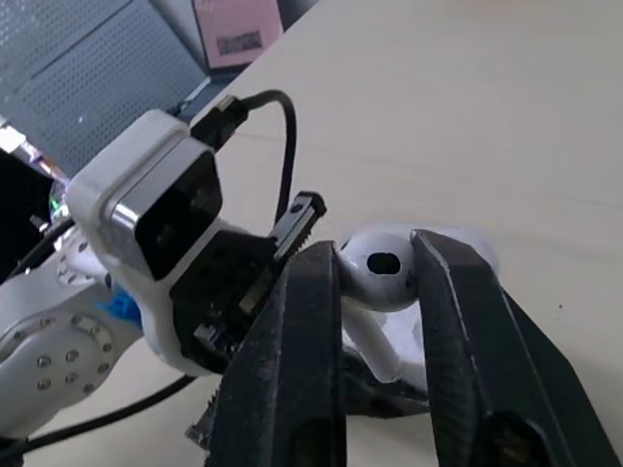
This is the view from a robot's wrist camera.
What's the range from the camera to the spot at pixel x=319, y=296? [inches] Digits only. 3
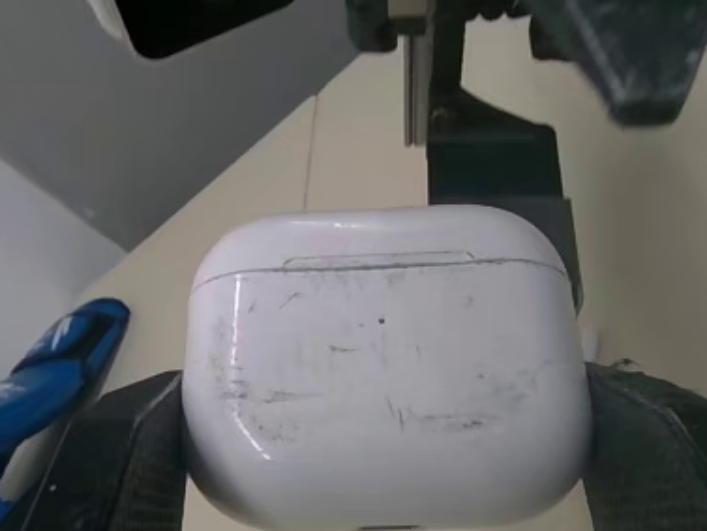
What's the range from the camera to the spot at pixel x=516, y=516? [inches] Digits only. 3
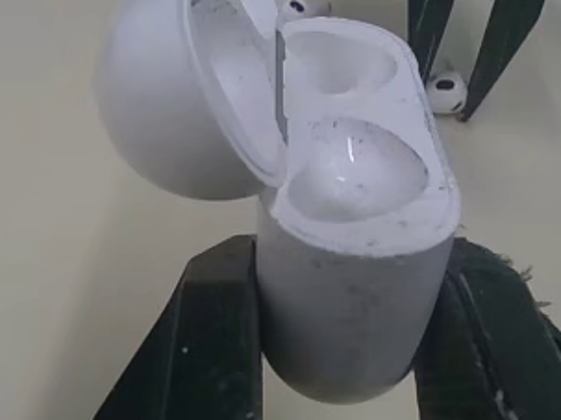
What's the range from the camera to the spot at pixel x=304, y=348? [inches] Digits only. 3
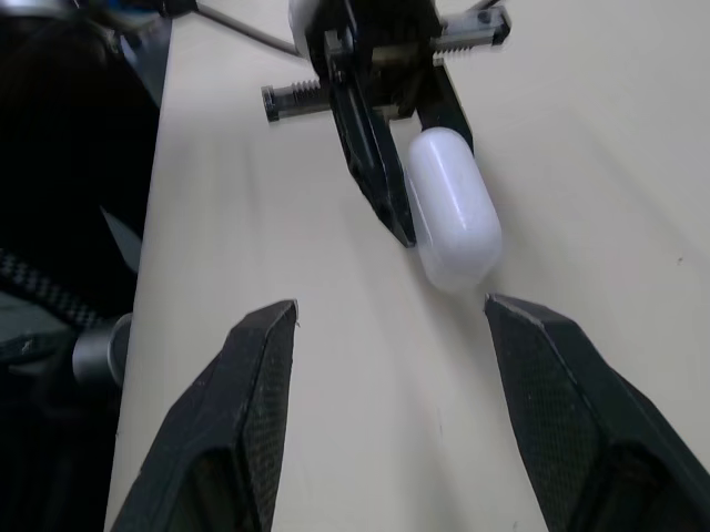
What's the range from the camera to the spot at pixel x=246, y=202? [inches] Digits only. 12
